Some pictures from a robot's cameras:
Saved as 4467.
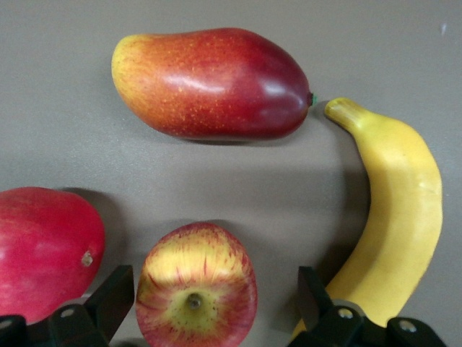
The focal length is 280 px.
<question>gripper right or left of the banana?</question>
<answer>left</answer>
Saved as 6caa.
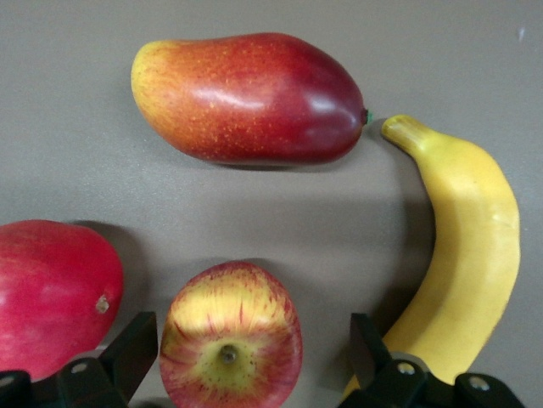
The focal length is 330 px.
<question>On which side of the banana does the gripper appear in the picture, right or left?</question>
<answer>left</answer>
